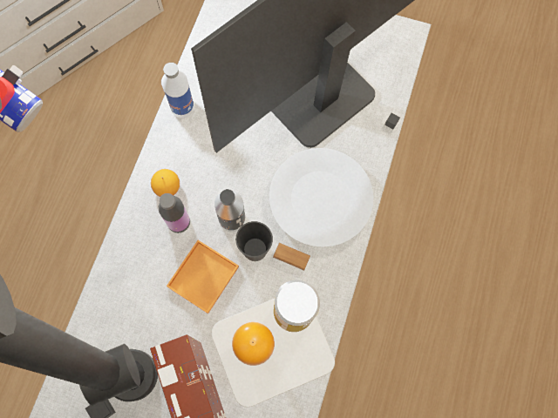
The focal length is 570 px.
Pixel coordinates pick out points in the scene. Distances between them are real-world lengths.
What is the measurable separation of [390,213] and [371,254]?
16.9 centimetres

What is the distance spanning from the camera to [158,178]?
47.94 inches

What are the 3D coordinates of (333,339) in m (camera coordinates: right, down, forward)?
(0.112, 0.270, 1.186)

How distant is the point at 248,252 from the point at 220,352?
0.34 m

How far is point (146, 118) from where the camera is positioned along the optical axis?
7.172ft

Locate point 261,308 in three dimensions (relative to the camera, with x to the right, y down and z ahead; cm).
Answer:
(-3.0, 16.4, 93.9)

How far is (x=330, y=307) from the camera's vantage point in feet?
3.95

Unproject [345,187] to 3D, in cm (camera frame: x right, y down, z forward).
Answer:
(14.8, -4.8, 127.8)

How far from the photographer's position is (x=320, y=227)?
4.101ft

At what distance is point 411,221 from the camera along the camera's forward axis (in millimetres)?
2089

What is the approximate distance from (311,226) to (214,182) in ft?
0.78

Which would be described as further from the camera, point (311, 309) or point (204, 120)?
point (204, 120)

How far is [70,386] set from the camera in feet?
3.76

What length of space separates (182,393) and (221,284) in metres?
0.31

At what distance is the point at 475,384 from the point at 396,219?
615mm

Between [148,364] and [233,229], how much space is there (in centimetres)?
32.7

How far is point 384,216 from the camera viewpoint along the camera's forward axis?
2093 millimetres

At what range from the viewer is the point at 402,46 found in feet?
4.56

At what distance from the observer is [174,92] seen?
120.9cm
